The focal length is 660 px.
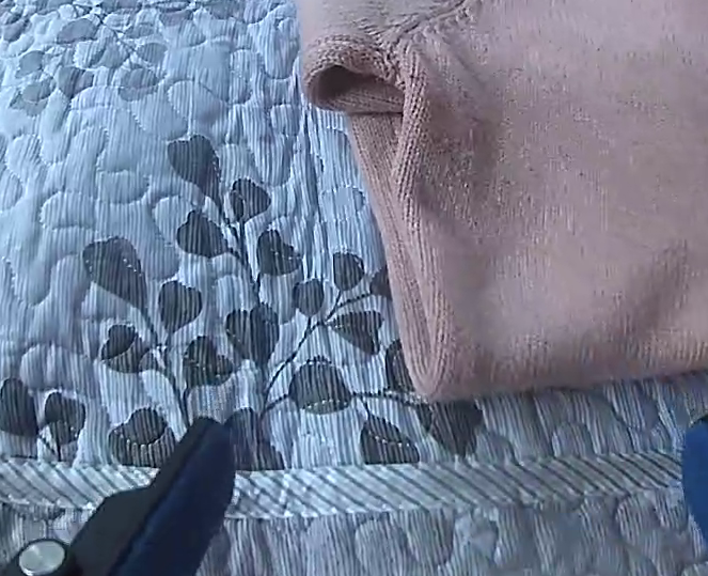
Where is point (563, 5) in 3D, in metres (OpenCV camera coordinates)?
(0.091, -0.128, 0.265)

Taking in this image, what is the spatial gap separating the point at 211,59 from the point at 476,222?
6.50 inches

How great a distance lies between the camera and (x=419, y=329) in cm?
21.9

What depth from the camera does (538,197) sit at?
241 mm

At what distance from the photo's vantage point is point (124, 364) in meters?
0.240

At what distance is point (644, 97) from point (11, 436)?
0.932 ft

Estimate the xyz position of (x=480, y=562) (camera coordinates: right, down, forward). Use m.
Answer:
(0.043, 0.100, 0.220)

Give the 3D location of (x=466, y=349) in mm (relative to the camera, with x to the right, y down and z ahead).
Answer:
(36, 20, 210)

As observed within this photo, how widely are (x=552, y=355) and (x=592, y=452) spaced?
0.178 feet

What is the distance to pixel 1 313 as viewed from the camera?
9.37 inches

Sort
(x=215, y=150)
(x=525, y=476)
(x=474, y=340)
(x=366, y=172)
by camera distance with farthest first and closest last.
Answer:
(x=215, y=150), (x=366, y=172), (x=525, y=476), (x=474, y=340)

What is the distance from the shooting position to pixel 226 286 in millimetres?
262

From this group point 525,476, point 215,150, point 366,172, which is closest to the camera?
point 525,476

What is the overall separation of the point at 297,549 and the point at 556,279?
135 millimetres

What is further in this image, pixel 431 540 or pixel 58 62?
pixel 58 62

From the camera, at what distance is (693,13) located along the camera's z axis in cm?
24.7

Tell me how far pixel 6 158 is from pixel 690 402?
12.80 inches

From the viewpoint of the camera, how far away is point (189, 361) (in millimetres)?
245

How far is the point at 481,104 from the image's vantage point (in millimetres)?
243

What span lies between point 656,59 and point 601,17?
0.033 metres

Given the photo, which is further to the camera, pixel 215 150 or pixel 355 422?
pixel 215 150

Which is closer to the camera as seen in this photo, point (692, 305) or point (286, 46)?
point (692, 305)

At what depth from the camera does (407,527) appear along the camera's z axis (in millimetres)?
225
